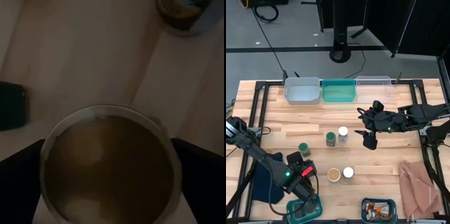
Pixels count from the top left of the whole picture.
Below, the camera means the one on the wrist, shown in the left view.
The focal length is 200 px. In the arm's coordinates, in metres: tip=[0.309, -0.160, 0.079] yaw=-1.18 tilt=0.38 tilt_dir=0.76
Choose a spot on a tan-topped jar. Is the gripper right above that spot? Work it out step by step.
Tan-topped jar: pixel (108, 165)
Going straight down, the gripper lands at: (110, 149)
Error right in the image ≈ 0.000 m
Error up in the image ≈ -0.004 m
Image right, in the arm's axes = (cos(yaw), sin(yaw)) = (cos(-1.18), sin(-1.18)) = (0.381, -0.925)
Image up, in the arm's axes = (-sin(yaw), cos(yaw)) = (0.925, 0.381)
Move = error right × image right + error up × image up = 0.000 × (0.381, -0.925) + (-0.004) × (0.925, 0.381) = (-0.004, -0.002) m
Target = tip + move = (0.309, -0.160) + (-0.004, -0.002) = (0.305, -0.162) m
Length of the move = √((-0.004)² + (-0.002)²) = 0.004 m
Lined up (within 0.02 m)? 0.004 < 0.02, so yes
